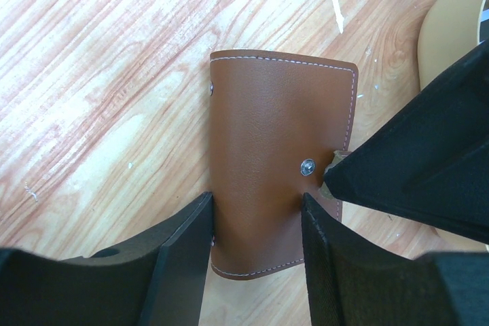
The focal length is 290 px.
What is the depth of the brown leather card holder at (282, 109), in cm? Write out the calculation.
Actual size ≈ 10.5 cm
Edge pixels: (280, 269), (284, 53)
Apparent size = √((284 - 280)² + (269 - 53)²) = 216 px
Depth = focal length × actual size / apparent size = 290 × 10.5 / 216 = 14.1 cm
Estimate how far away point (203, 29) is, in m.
0.141
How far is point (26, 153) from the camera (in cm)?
12.1
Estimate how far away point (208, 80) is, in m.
0.145
